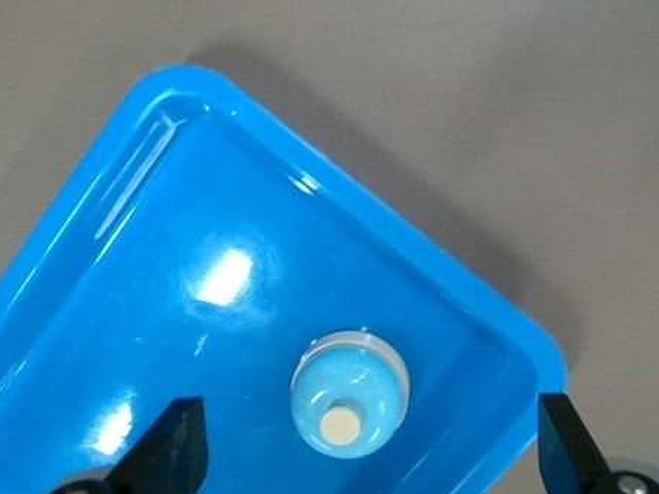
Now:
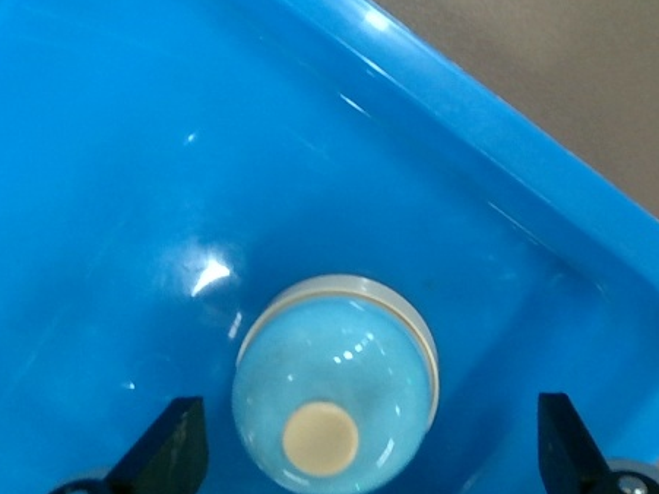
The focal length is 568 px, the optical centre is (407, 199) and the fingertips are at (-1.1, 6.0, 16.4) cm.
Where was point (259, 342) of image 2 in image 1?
[307, 370]
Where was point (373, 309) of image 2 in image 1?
[371, 354]
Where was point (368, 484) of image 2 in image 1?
[365, 451]
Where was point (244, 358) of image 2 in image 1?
[298, 379]
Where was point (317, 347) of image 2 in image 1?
[340, 375]
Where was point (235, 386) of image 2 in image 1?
[294, 393]
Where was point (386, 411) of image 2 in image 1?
[376, 412]
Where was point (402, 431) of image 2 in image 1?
[385, 423]
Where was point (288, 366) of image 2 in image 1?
[323, 385]
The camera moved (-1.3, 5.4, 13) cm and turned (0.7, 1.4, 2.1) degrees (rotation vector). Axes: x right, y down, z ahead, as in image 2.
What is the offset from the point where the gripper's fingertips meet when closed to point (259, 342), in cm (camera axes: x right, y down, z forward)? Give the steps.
In image 1: (307, 370)
Lens distortion: small
Corrected for the turn = (307, 370) rotated by (-0.7, -1.4, -2.1) degrees = (299, 382)
Parallax in x = 299 − 259 = 40 px
Pixels from centre = 299 − 407 = -108 px
Depth = (focal length × move right − pixels from centre × move ahead) / parallax = (568 × (-1.3) − (-108) × 13) / 40 = (-738.4 − (-1404)) / 40 = 665.6 / 40 = 16.6 cm
Right of the camera = (x − centre x) × depth / focal length = (259 − 407) × 16.6 / 568 = -4.3 cm
Down from the camera = (y − centre y) × depth / focal length = (342 − 199) × 16.6 / 568 = 4.2 cm
From the fingertips = (right, down, depth) − fingertips = (-4.3, 4.2, 16.6) − (-1.1, 6.0, 16.4) = (-3.2, -1.8, 0.2) cm
Between the fingers? maybe
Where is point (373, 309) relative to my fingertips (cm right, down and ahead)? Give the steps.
In image 1: (371, 354)
Lens distortion: small
Corrected for the turn = (371, 354) rotated by (-0.7, -1.4, -2.1) degrees = (363, 363)
Parallax in y = 363 − 309 = 54 px
Pixels from centre = 363 − 199 = 164 px
Depth = (focal length × move down − pixels from centre × move ahead) / parallax = (568 × 5.4 − 164 × 13) / 54 = (3067.2 − 2132) / 54 = 935.2 / 54 = 17.3 cm
Right of the camera = (x − centre x) × depth / focal length = (373 − 407) × 17.3 / 568 = -1.0 cm
Down from the camera = (y − centre y) × depth / focal length = (309 − 199) × 17.3 / 568 = 3.4 cm
From the fingertips = (right, down, depth) − fingertips = (-1.0, 3.4, 17.3) − (-1.1, 6.0, 16.4) = (0.1, -2.6, 0.9) cm
Between the fingers? no
